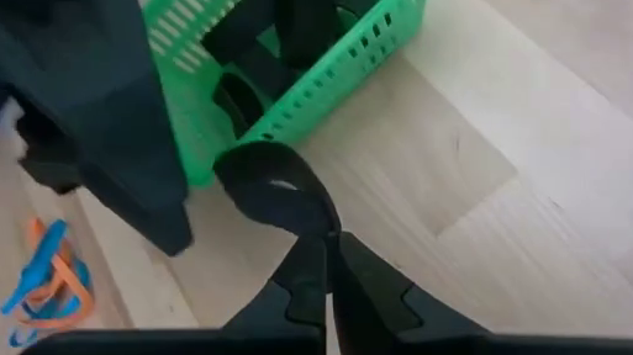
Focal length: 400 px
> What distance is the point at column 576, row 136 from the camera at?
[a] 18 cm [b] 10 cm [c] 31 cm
[a] 18 cm
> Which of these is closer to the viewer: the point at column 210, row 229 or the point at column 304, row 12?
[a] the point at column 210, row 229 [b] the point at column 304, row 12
[b] the point at column 304, row 12
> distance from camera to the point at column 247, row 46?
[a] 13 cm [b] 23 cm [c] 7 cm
[b] 23 cm
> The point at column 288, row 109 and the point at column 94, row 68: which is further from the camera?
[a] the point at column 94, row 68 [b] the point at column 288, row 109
[b] the point at column 288, row 109
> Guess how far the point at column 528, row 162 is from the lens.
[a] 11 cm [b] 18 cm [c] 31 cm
[b] 18 cm
